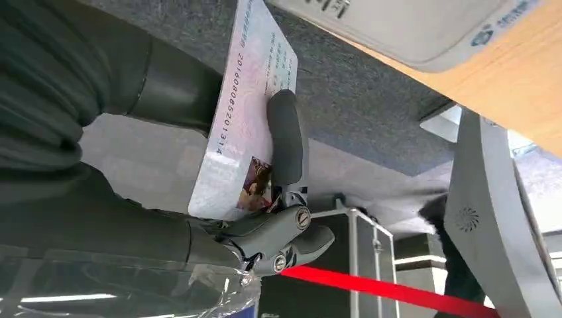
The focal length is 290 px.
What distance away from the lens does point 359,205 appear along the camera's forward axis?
8.045 ft

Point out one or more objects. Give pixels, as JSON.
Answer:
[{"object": "sensor", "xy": [411, 26]}, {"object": "card", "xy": [246, 120]}]

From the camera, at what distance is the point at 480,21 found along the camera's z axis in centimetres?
14.0

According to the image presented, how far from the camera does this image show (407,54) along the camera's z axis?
0.156m
